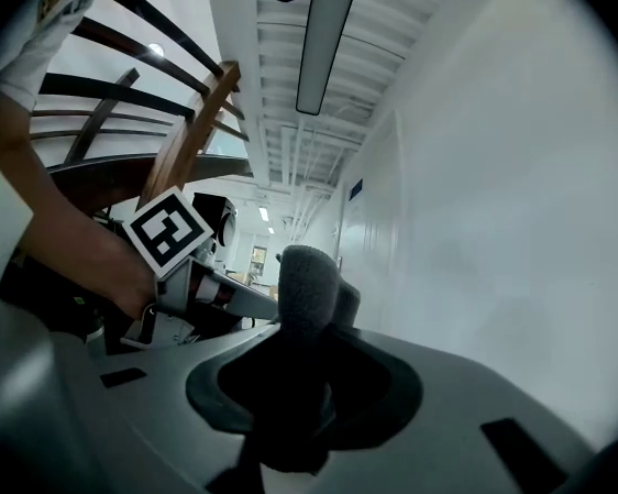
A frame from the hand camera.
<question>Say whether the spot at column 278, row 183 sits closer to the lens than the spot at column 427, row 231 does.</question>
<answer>No</answer>
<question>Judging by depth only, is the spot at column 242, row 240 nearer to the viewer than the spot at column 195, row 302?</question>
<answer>No</answer>
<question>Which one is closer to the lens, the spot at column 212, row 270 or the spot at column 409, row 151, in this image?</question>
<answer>spot at column 212, row 270</answer>
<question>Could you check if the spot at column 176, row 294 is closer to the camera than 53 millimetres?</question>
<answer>No</answer>
